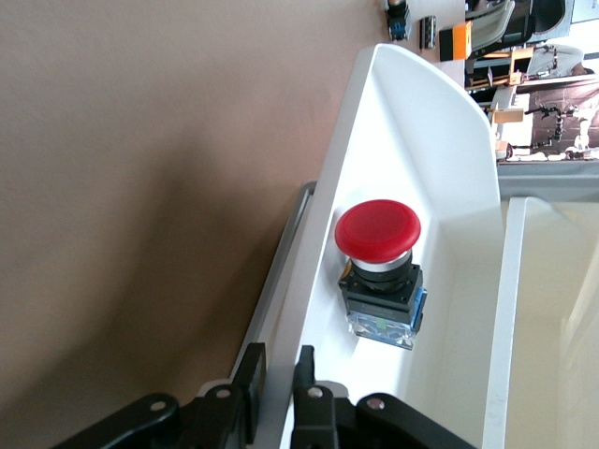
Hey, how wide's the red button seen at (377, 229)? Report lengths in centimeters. 3.8
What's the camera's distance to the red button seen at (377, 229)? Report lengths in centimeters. 16.7
